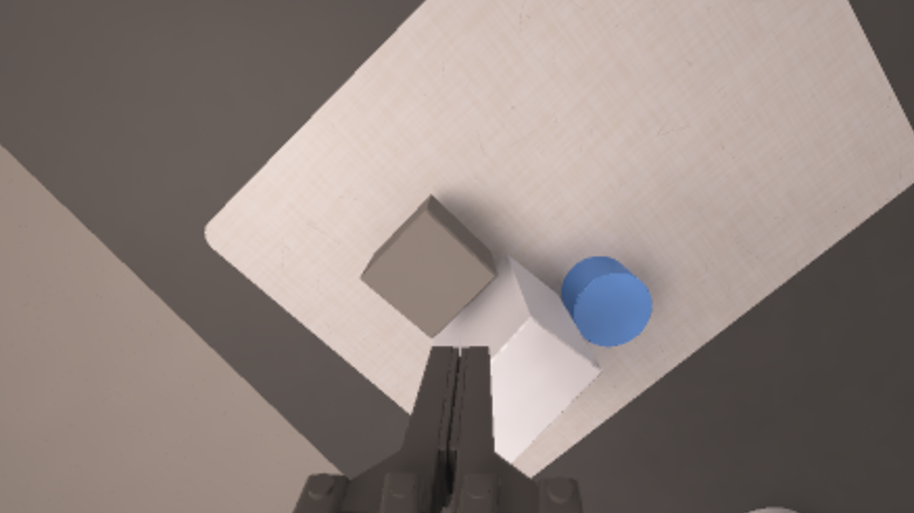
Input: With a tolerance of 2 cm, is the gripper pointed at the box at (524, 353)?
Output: Nope.
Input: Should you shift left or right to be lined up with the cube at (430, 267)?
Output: To bring the tool in line with the cube at (430, 267), nudge it left.
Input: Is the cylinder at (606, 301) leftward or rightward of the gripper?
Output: To line up with the cylinder at (606, 301), the gripper must shift right.
